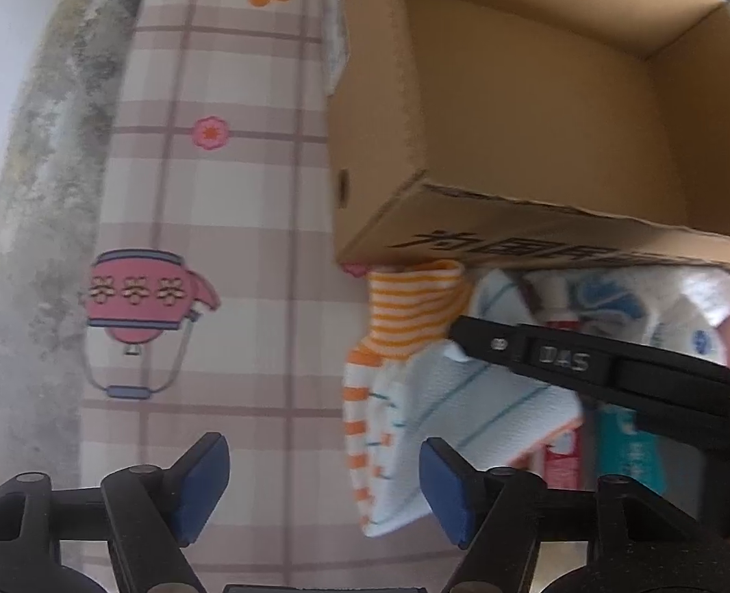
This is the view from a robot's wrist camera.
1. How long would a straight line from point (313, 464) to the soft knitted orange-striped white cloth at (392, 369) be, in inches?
2.4 in
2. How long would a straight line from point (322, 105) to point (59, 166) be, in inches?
20.6 in
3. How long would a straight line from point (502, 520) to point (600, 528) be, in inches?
0.7 in
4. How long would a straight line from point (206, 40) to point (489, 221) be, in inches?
8.0 in
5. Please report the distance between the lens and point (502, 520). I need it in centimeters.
8.1 cm
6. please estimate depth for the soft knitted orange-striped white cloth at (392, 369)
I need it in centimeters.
24.3 cm
